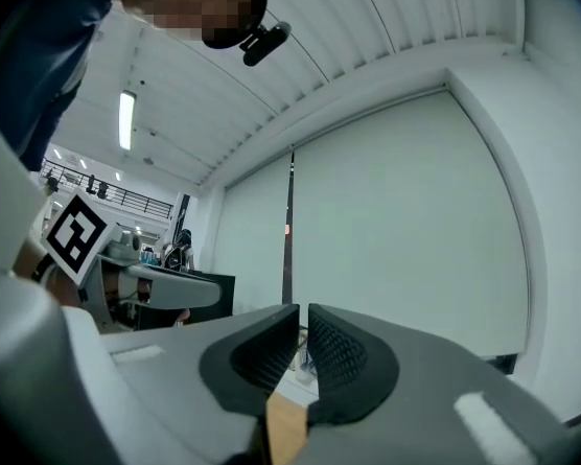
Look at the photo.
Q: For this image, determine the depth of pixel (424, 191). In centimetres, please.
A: ~75.7 centimetres.
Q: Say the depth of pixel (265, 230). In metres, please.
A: ~1.772 metres.
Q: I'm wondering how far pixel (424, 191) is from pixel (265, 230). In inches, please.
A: ~59.9 inches.
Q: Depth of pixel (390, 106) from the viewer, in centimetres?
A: ~97.7 centimetres.
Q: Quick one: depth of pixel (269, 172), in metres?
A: ~1.985 metres.
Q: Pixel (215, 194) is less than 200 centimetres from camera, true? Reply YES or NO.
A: NO.
